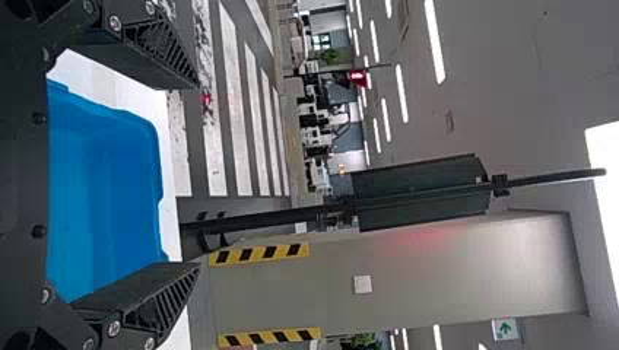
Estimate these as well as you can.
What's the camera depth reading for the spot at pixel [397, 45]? about 21.1 ft
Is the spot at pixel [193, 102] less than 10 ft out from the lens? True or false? true
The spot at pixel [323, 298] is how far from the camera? about 7.8 ft
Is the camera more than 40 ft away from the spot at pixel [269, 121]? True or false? false
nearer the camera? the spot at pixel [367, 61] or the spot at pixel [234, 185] the spot at pixel [234, 185]
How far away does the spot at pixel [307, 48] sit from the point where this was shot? about 24.5 ft
